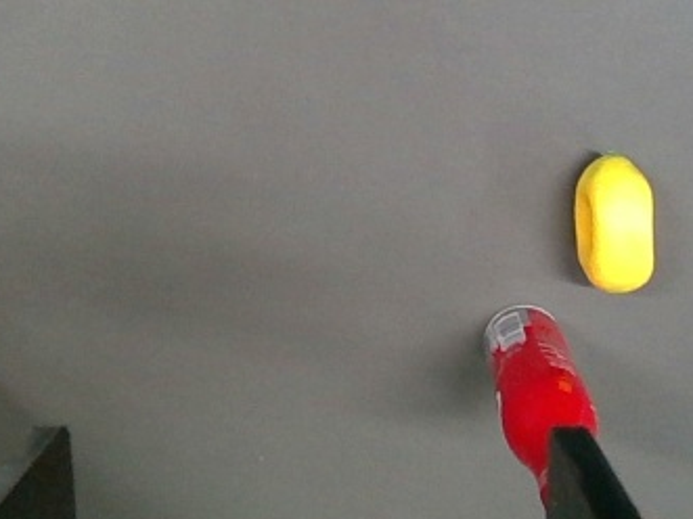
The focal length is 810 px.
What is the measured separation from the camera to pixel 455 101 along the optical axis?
50.9 centimetres

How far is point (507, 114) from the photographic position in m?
0.510

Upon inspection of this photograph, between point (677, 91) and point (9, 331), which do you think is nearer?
point (677, 91)

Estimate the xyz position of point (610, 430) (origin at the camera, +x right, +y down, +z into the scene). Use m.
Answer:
(0.184, 0.118, 0.578)

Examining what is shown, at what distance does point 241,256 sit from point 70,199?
0.122 meters

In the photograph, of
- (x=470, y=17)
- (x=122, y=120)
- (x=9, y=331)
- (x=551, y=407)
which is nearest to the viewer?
(x=551, y=407)

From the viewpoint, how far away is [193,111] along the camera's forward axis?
1.703 ft

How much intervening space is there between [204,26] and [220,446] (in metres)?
0.297

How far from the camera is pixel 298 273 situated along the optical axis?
21.71 inches

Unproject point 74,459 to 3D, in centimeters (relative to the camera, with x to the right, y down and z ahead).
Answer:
(-19.8, 14.4, 60.6)

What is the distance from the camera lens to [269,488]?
0.606 m

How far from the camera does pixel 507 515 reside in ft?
1.980

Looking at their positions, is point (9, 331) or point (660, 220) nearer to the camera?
point (660, 220)

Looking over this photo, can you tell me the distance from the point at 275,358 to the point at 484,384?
0.479 feet

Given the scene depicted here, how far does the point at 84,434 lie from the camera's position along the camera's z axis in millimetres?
599

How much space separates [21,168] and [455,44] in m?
0.298

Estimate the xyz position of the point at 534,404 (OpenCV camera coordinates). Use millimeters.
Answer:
(101, 77, 442)

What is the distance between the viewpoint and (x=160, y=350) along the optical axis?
575mm

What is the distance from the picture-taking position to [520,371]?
474mm

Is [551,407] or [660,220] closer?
[551,407]

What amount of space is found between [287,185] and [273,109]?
0.051 meters

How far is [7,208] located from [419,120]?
0.285m

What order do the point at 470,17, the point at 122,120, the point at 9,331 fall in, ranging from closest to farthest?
the point at 470,17 < the point at 122,120 < the point at 9,331
